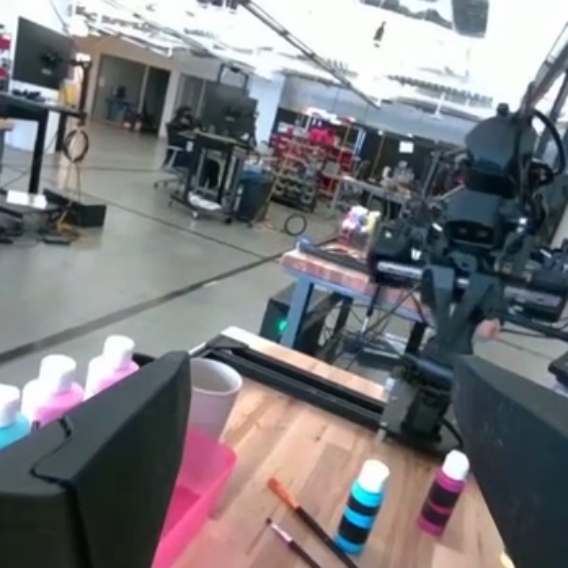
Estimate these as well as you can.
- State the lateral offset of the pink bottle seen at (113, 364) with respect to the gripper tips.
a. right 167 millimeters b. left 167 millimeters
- b
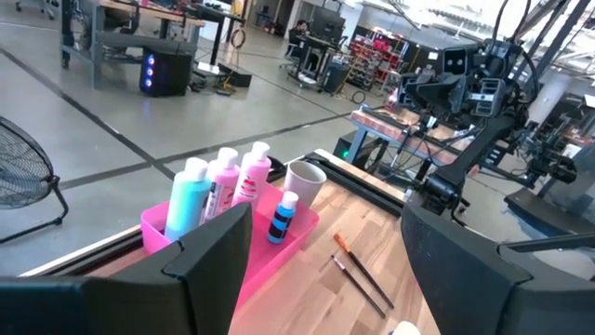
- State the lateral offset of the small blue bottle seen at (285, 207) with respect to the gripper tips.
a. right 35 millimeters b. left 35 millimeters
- b
